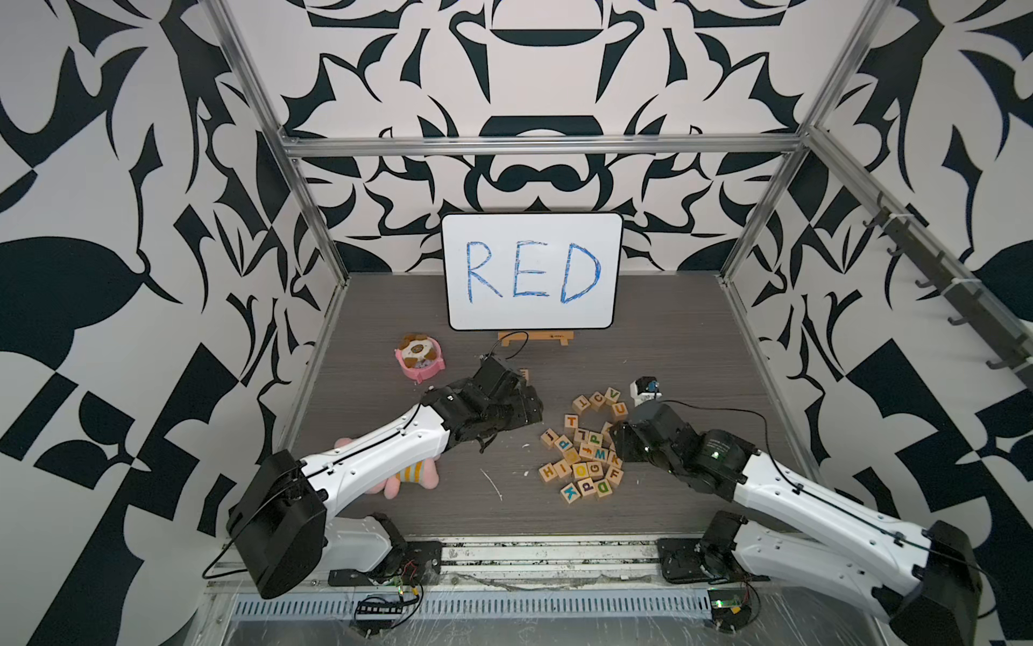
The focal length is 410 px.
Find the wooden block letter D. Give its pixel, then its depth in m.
(603, 489), 0.815 m
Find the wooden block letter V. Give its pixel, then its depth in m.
(611, 396), 0.948 m
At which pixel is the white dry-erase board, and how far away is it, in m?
(502, 270), 0.971 m
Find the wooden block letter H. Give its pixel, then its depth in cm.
(548, 471), 84.0 cm
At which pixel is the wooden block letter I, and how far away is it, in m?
(562, 469), 0.842 m
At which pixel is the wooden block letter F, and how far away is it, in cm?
(614, 475), 83.3 cm
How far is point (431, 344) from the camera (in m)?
0.999
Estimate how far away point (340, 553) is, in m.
0.535
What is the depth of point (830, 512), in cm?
47.1
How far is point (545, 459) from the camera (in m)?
0.882
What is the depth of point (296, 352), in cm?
103.1
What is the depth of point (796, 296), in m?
0.979
